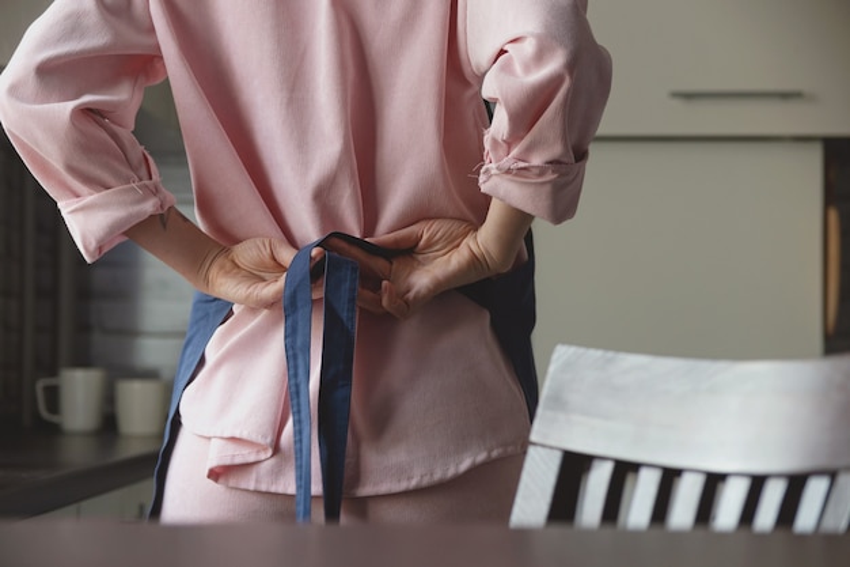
the apron strap @ (327, 377) depth estimate	1.93 m
depth reading for the sleeve cuff @ (112, 215)	2.01 m
distance from the pink trousers @ (383, 509) to point (560, 162)	0.42 m
distance from camera to point (560, 162)	1.98 m
point (270, 41) depth estimate	2.04 m
the pink trousers observed depth	1.94 m
